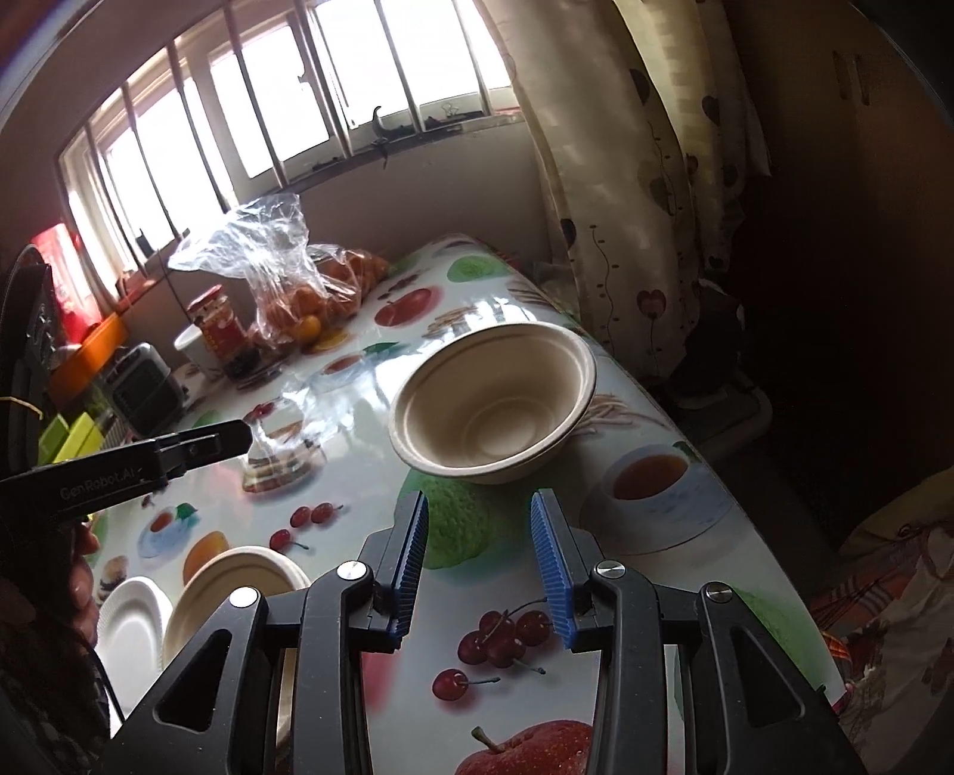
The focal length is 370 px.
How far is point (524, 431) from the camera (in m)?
0.248
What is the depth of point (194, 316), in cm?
39.3
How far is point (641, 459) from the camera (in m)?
0.205
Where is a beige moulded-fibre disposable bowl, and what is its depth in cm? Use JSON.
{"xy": [495, 402], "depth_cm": 27.2}
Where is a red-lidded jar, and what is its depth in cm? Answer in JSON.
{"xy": [213, 313], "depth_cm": 40.3}
